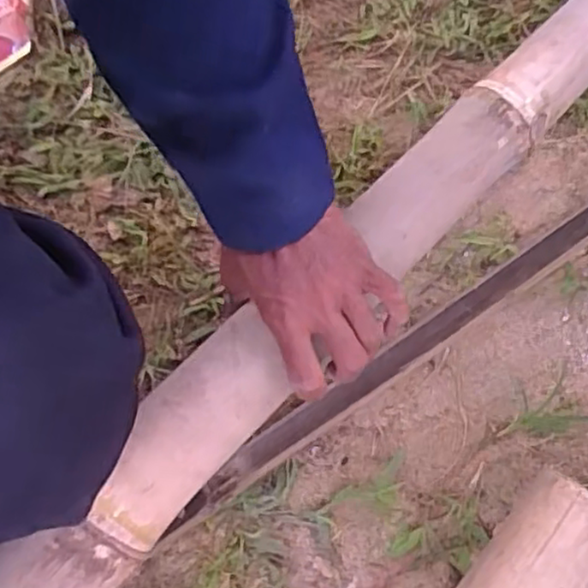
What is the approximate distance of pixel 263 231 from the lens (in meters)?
0.417

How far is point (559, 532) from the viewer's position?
1.367ft

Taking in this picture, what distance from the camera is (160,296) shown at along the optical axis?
61.6cm

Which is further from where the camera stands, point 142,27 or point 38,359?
point 142,27

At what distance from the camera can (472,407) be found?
0.564 m

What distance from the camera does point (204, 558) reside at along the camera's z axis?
537 millimetres

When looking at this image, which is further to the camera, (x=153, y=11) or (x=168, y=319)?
(x=168, y=319)

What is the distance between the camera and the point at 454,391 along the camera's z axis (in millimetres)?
573

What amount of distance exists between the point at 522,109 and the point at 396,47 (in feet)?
0.752

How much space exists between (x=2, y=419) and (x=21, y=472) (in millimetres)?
18

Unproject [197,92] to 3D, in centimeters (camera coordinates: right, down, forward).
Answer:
(-4.8, -10.4, 37.0)

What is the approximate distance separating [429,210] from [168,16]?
213mm

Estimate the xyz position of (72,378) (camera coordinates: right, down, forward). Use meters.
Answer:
(-0.071, 0.028, 0.240)

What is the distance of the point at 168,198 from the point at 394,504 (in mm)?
341

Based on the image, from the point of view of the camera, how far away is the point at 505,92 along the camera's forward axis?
0.504 metres

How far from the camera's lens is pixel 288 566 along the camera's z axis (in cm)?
54.1

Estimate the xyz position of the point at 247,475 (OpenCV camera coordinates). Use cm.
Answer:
(-3.3, 14.3, 54.4)

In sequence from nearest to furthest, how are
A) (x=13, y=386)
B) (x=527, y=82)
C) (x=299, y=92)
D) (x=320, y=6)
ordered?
(x=13, y=386) < (x=299, y=92) < (x=527, y=82) < (x=320, y=6)

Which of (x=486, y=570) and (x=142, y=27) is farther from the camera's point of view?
(x=486, y=570)

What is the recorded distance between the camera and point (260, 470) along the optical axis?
0.545m

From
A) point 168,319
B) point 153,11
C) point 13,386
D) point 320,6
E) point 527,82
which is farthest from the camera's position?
point 320,6

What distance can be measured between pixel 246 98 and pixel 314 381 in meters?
0.169

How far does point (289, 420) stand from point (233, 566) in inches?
4.61
